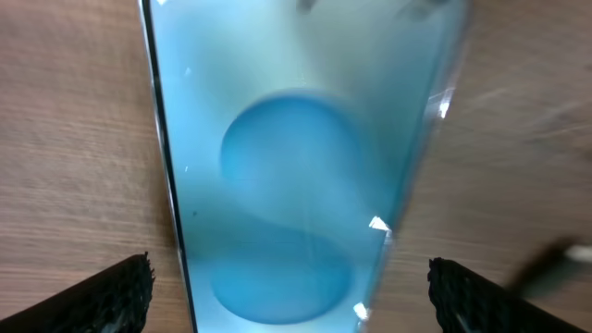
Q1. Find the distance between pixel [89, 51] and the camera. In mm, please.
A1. 72 millimeters

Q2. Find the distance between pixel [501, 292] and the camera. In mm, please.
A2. 71 millimeters

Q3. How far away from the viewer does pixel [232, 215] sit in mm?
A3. 94 millimeters

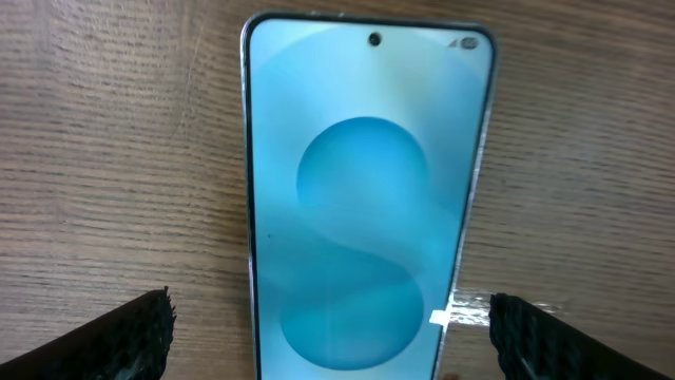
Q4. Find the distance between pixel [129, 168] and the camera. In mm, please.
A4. 107 millimeters

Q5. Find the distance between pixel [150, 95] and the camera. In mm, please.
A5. 100 millimeters

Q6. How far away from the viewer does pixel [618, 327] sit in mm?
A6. 147 millimeters

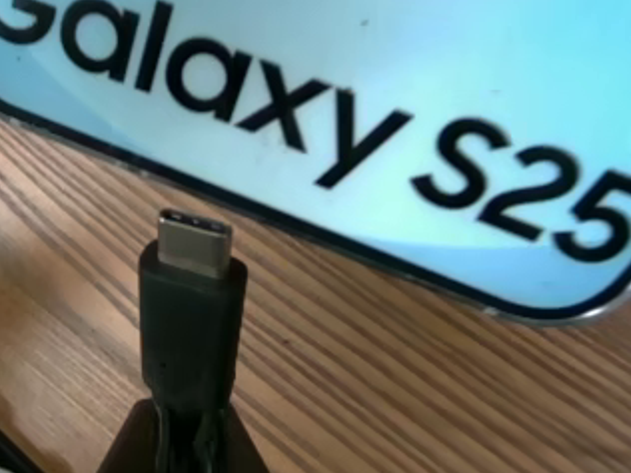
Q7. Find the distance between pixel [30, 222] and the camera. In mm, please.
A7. 324 millimeters

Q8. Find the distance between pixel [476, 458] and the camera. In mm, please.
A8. 283 millimeters

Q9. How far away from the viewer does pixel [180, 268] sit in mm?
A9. 85 millimeters

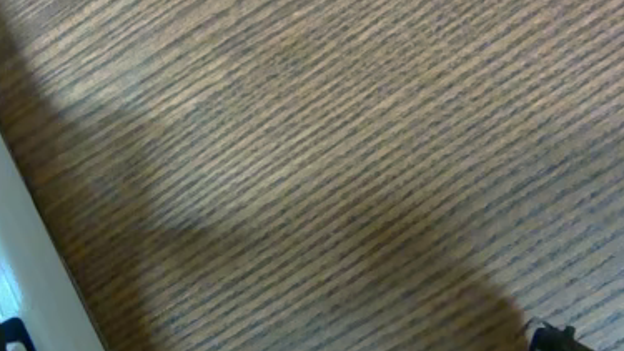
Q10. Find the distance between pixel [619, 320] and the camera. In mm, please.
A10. 102 millimeters

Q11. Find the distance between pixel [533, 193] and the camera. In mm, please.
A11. 106 millimeters

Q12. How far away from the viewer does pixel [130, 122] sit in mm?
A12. 118 millimeters

